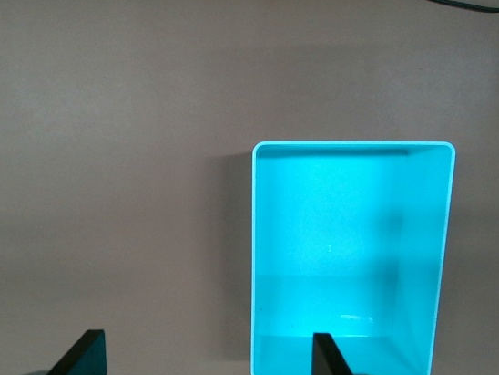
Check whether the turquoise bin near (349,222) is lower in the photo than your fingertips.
No.

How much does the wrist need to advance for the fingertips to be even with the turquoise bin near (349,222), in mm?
About 368 mm along the axis.

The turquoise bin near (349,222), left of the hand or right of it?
Going by the photo, right.

